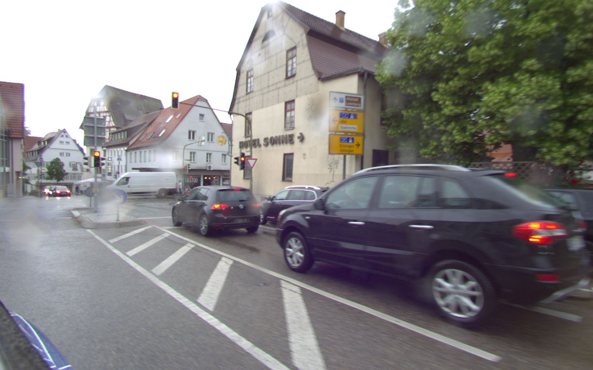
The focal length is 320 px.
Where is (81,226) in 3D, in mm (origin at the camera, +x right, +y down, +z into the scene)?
(-7219, 1369, 10436)

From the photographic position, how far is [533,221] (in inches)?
114

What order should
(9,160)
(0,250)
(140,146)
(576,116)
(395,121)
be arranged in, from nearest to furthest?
(0,250), (576,116), (395,121), (9,160), (140,146)

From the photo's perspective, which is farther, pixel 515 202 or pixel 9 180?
pixel 9 180

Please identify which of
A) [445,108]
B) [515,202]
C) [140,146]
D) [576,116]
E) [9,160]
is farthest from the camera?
[140,146]

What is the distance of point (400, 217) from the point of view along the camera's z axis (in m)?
3.75

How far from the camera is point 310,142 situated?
17064 millimetres

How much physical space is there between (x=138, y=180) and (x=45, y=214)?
14434 mm

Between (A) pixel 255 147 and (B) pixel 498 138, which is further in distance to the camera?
(A) pixel 255 147

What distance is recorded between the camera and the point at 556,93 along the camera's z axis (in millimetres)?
8328

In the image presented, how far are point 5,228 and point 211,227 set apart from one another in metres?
7.69

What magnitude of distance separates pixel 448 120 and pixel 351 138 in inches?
160

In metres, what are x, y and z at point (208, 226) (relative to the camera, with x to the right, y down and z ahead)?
(-2.53, 1.14, 9.00)

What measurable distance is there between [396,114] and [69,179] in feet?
288

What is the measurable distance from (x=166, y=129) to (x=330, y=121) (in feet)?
104

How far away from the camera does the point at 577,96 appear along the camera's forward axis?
8.37m

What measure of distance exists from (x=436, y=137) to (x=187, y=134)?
32.7 m

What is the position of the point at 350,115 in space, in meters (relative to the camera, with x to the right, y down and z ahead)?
(2.38, -2.98, 13.89)

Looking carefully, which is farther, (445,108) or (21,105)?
(21,105)

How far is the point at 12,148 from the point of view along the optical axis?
33.0 metres

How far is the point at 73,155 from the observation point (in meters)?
77.6

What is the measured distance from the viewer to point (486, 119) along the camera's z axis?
30.8 ft

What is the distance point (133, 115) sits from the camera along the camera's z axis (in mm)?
66906
